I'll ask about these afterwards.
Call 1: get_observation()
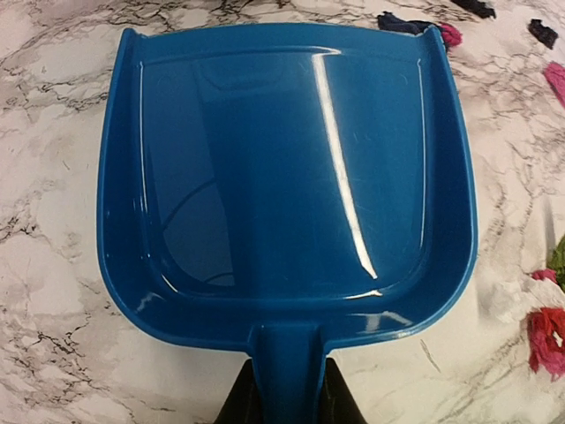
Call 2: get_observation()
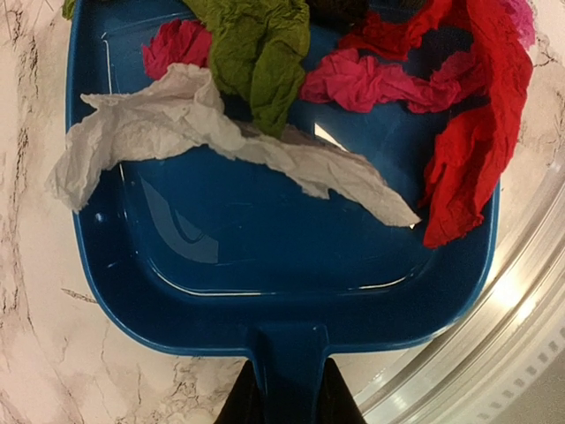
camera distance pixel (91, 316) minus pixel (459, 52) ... 4 cm
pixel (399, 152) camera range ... 8 cm
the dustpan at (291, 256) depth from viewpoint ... 9 cm
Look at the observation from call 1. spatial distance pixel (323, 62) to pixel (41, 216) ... 18 cm
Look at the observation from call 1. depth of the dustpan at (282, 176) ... 10 cm
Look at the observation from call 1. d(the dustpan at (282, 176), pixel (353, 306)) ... 5 cm
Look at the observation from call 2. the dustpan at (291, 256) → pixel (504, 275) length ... 9 cm
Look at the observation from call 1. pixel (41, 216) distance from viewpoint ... 14 cm
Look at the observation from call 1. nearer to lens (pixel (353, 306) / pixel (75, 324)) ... Pixel (353, 306)
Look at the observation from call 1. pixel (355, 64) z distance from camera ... 10 cm
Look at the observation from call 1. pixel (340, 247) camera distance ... 10 cm
